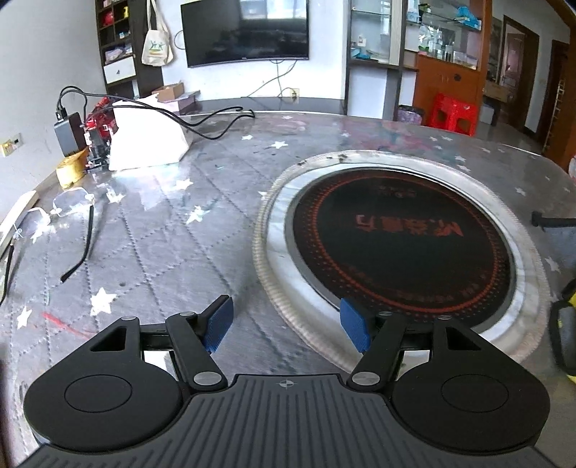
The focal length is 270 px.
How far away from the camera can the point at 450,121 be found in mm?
1707

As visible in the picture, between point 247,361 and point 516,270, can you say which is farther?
point 516,270

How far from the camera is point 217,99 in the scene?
2192 millimetres

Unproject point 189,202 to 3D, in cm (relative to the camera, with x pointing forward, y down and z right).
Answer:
(27.3, -3.6, -10.3)

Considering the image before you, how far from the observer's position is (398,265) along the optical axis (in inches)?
8.19

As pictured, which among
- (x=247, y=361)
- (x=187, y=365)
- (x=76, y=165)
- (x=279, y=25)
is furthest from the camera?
(x=279, y=25)

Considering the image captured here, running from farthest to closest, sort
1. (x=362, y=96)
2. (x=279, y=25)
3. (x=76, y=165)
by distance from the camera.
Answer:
(x=362, y=96)
(x=279, y=25)
(x=76, y=165)

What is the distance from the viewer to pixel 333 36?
5.637 feet

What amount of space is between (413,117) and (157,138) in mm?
2075

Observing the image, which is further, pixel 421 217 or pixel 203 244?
pixel 421 217

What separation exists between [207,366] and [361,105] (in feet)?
7.778

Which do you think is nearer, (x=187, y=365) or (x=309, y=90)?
(x=187, y=365)

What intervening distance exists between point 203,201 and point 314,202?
0.116 m

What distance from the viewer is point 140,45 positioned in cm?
158.9

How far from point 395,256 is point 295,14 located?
2.258 m

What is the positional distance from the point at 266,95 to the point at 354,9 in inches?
43.29

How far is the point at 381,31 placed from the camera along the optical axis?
55.34 inches

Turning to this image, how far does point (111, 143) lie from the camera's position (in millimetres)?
355

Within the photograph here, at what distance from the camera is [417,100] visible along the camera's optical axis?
192.3 cm

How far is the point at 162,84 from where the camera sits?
2033mm

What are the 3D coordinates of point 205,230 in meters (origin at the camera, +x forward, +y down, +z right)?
(0.238, -0.005, -0.074)

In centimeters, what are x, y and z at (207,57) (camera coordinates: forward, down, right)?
(187.3, -154.5, -68.5)

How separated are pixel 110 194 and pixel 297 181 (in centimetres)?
24.3
